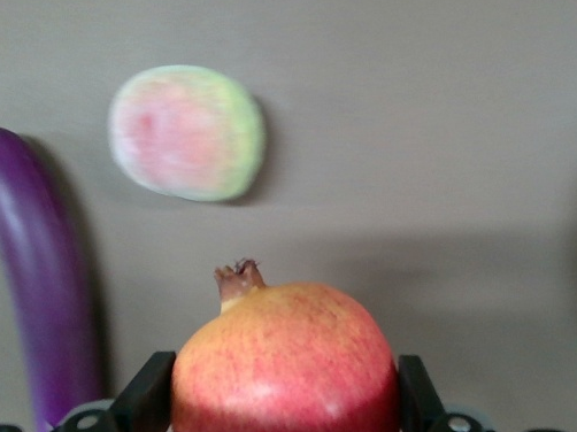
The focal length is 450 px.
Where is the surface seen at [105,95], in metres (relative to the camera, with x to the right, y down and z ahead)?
(-0.114, -0.075, 0.283)

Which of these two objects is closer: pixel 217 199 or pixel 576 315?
pixel 217 199

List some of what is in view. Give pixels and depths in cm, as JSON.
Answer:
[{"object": "pomegranate", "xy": [286, 382], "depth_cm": 12.0}]

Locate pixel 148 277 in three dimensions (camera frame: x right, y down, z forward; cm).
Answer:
(-8.8, 3.9, 29.0)

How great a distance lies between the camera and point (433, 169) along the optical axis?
27.0 cm

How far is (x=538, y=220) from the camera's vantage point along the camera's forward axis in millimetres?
266

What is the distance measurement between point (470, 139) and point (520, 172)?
0.122 ft

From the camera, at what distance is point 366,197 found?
27.5 centimetres

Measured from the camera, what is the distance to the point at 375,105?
0.270 metres

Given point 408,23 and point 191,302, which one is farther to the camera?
point 191,302

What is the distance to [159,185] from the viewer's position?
0.230 m

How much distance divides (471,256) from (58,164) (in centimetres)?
26.7

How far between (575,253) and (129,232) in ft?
0.923

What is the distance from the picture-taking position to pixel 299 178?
0.911 ft

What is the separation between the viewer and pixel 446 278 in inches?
10.82

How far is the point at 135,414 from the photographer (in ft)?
0.403

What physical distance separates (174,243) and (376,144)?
141mm
